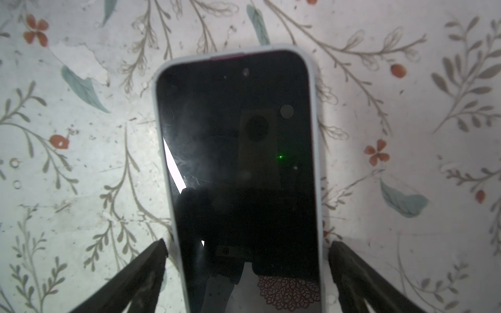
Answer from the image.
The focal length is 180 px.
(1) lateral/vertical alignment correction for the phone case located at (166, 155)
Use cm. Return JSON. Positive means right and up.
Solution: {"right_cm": -4.2, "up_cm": 4.5}
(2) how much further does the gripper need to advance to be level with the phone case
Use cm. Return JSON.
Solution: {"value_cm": 1.9}
